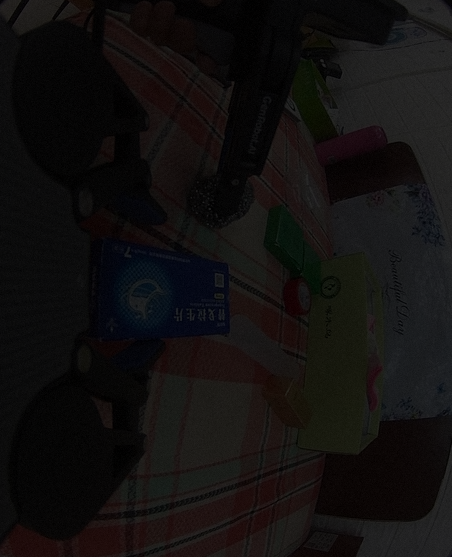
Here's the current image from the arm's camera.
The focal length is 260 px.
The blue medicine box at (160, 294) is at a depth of 126mm.
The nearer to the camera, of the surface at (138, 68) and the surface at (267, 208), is the surface at (138, 68).
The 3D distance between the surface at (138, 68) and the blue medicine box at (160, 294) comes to 216mm.
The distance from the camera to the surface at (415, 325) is 382mm.
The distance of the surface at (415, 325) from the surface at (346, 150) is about 442mm.
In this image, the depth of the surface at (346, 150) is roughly 559mm.
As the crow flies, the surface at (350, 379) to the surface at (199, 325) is 245mm.
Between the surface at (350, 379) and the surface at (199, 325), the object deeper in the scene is the surface at (350, 379).
